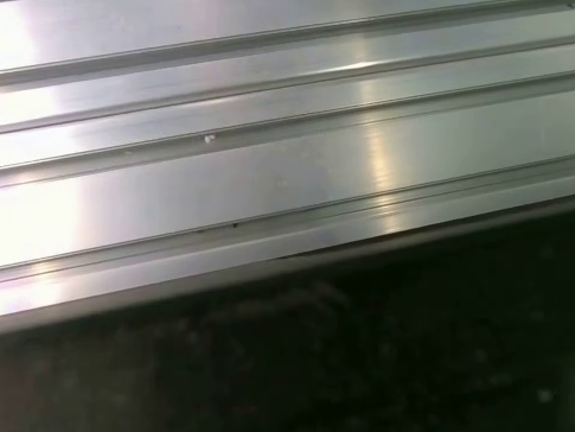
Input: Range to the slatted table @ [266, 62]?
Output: About 21.0cm.
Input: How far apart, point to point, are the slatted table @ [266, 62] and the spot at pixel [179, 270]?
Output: About 10.0cm.
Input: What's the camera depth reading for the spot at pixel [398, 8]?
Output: About 21.9cm.
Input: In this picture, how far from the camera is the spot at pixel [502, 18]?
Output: About 22.7cm.
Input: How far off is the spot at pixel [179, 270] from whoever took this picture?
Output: About 20.1cm.
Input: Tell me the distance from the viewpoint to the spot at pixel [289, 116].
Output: About 21.0cm.
